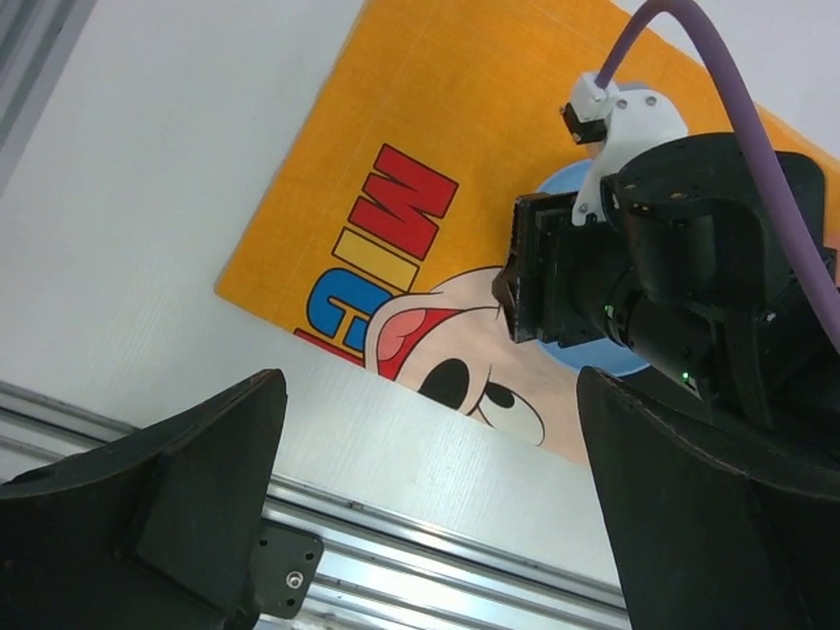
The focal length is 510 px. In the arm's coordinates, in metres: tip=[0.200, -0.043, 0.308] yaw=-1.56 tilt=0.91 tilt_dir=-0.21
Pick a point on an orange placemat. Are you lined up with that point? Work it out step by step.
Orange placemat: at (374, 243)
Spot straight below the gripper: (337, 341)
Gap right in the picture ≈ 0.032 m
Gap up in the picture ≈ 0.084 m
Picture right, in the arm's axes = (cos(yaw), sin(yaw)) = (cos(-1.56), sin(-1.56)) = (0.011, -1.000)
Picture up, in the arm's axes = (-sin(yaw), cos(yaw)) = (1.000, 0.011)
Move = gap right × picture right + gap up × picture up = 0.032 × (0.011, -1.000) + 0.084 × (1.000, 0.011) = (0.084, -0.031) m
New position = tip + move = (0.200, -0.043) + (0.084, -0.031) = (0.284, -0.074) m
Length of the move = √(0.084² + (-0.031)²) = 0.090 m
Lined up (within 0.02 m)? 0.090 ≥ 0.02, so no
